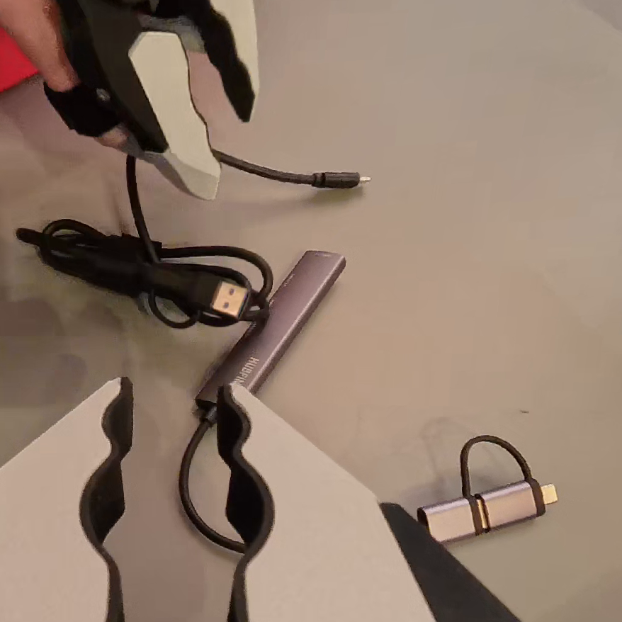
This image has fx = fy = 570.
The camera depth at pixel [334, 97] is 406 millimetres.
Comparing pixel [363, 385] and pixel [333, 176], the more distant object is pixel [333, 176].
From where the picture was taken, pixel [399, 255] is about 330 millimetres away.
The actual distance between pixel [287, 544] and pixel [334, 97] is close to 361 millimetres.
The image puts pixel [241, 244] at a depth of 317 millimetres.
